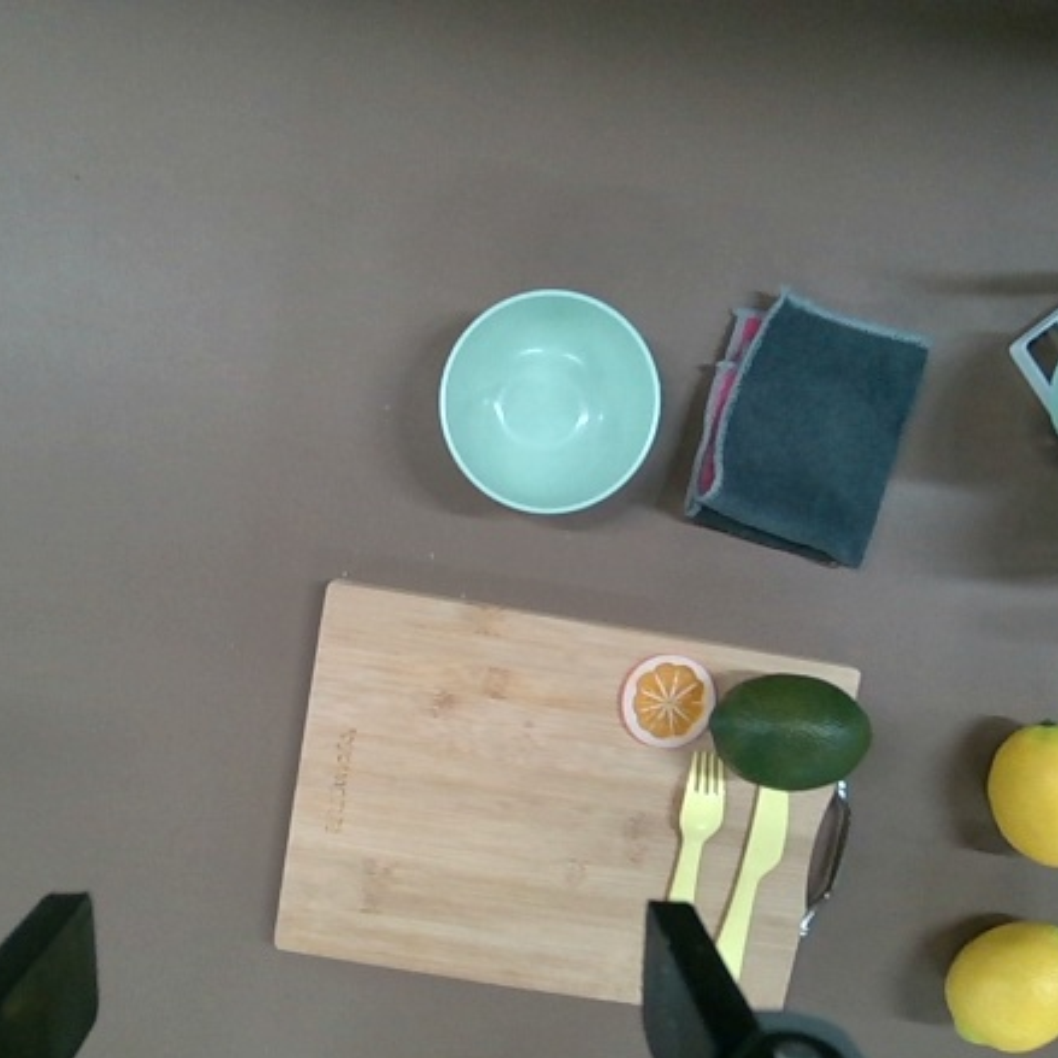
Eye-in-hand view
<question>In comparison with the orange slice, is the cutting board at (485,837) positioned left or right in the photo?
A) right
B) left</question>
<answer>B</answer>
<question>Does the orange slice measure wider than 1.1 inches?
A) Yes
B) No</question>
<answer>A</answer>
